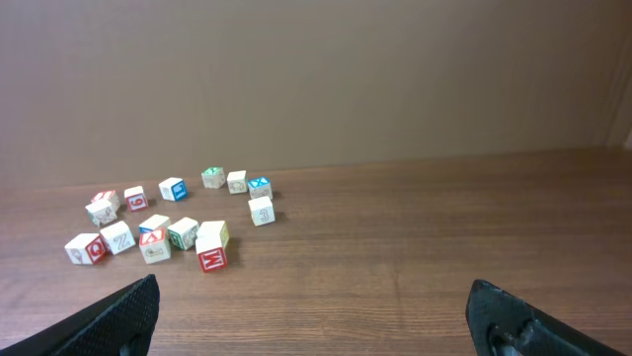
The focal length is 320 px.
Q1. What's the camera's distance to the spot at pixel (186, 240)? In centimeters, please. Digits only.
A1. 42.4

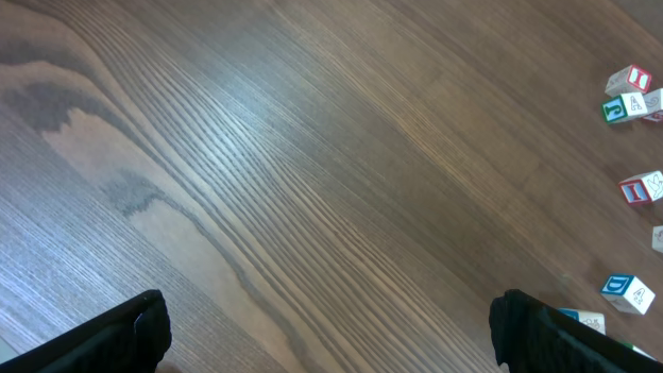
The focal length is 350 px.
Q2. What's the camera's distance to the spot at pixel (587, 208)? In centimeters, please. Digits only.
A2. 41.2

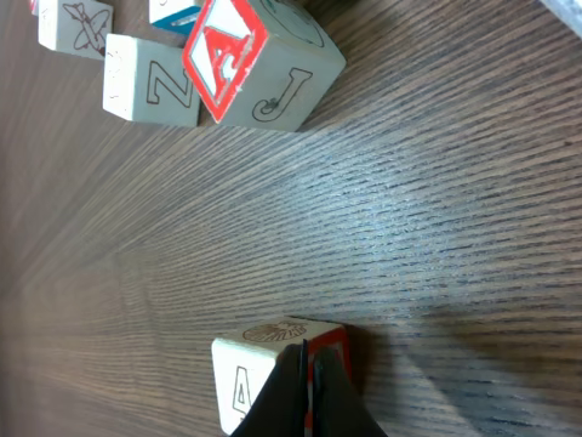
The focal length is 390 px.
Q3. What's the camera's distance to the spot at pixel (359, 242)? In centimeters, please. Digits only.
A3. 11.6

